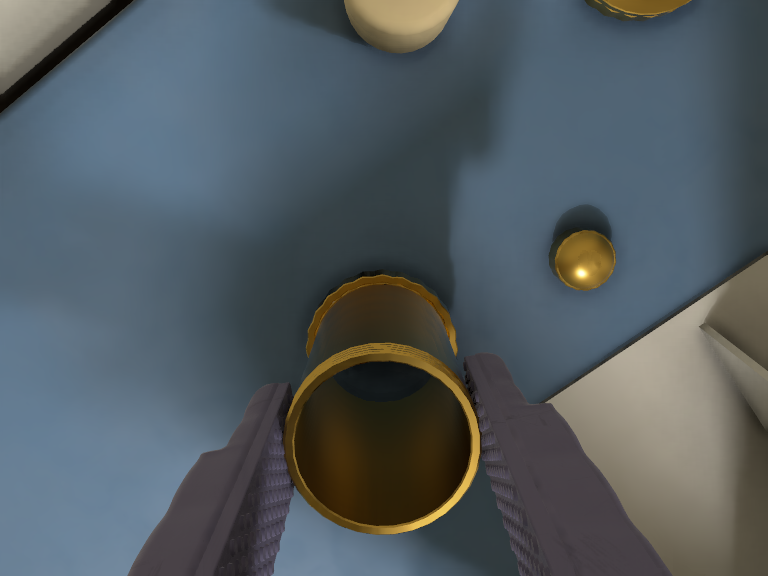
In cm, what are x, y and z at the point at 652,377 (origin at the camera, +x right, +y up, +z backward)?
(11.7, -3.9, -29.0)

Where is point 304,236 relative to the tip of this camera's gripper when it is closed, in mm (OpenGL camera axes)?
(-33, 58, -73)

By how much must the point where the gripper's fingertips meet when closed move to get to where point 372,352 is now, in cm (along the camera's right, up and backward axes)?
(-0.2, 2.0, 3.4)

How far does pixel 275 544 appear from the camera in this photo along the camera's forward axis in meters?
0.15

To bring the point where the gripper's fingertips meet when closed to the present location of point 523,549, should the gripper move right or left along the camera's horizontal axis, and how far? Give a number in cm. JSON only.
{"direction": "right", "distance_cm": 2.6}

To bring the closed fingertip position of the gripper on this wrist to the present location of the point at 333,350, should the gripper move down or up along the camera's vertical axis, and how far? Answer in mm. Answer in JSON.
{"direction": "up", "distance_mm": 19}

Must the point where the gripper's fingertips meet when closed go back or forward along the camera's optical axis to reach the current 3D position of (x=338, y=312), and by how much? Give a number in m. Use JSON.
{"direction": "forward", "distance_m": 0.028}

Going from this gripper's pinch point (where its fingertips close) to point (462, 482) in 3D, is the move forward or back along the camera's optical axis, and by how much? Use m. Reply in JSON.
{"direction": "back", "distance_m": 0.027}

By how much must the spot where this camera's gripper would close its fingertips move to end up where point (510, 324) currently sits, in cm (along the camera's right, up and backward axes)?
(5.5, 2.0, -8.2)

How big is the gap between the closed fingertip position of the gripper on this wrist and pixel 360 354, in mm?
40

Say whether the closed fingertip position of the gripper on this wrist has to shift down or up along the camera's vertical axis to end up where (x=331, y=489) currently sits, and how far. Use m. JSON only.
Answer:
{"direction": "down", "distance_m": 0.022}

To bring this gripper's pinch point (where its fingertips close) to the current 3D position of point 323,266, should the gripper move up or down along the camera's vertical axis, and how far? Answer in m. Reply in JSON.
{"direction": "up", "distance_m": 0.045}

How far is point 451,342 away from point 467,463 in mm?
87

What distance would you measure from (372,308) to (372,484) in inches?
2.19

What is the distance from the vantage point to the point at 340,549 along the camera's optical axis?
0.31 m

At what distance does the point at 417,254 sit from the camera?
280 millimetres

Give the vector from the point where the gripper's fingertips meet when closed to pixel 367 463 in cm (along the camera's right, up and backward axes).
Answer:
(-0.5, -2.1, -1.1)

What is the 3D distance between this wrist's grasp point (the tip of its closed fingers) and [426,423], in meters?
0.04

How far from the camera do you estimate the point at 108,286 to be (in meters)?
0.28

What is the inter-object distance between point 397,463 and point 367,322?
5.0 cm
